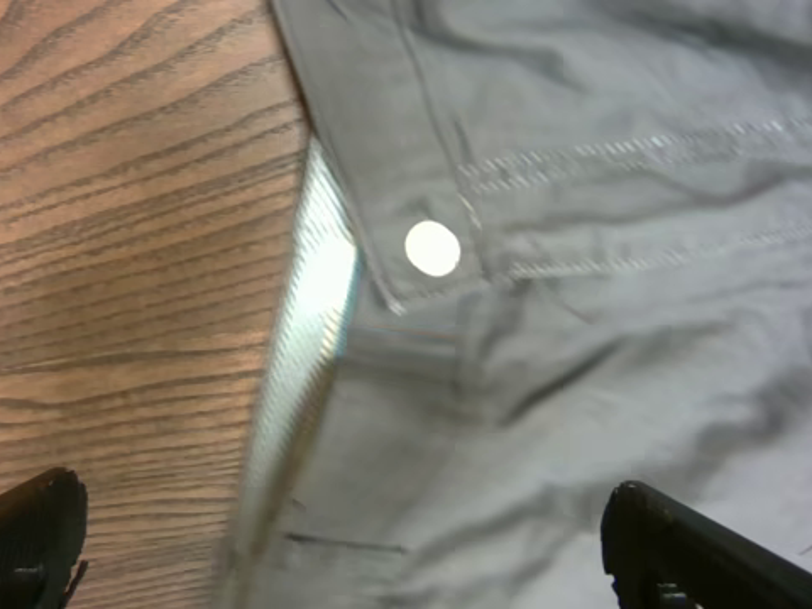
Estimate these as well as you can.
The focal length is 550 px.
Check the distance from my fingertips to the grey shorts at (614,329).
A. 3.5 centimeters
B. 5.5 centimeters
C. 8.8 centimeters
D. 14.1 centimeters
-> D.
